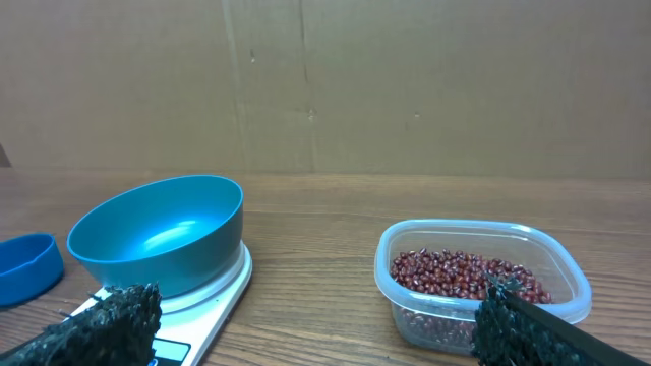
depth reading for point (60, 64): 0.694 meters
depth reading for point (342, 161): 0.639 meters
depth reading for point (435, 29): 0.517 meters
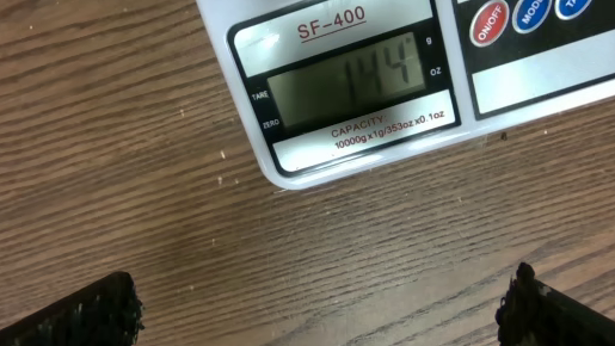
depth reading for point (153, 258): 0.172 meters
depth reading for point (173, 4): 0.147 meters
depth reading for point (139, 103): 0.157 meters
